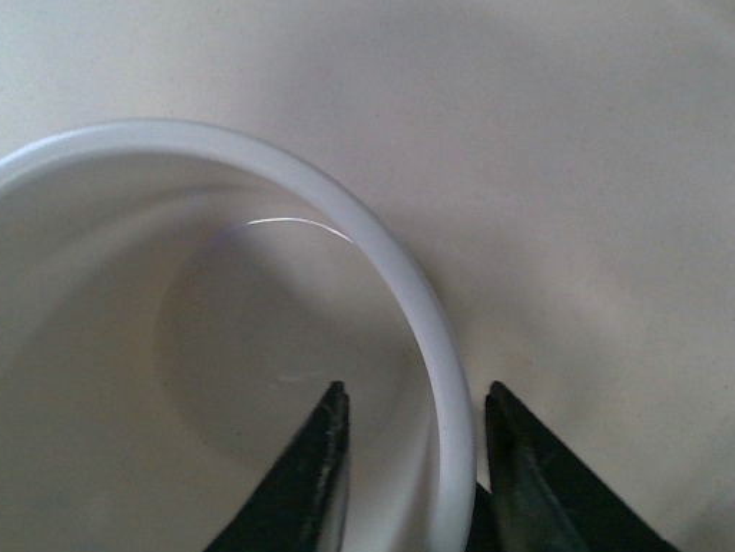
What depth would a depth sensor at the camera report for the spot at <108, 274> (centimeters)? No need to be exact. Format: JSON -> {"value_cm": 13}
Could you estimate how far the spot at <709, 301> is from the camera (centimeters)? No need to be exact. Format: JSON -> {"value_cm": 16}
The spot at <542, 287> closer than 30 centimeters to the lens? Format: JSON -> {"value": true}
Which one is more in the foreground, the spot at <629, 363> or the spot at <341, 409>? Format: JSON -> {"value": "spot at <341, 409>"}
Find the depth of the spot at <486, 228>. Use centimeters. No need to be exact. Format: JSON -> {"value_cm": 16}
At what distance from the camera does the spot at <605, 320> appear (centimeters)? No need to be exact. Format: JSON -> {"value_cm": 16}
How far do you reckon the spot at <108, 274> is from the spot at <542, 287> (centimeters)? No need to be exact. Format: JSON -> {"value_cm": 11}
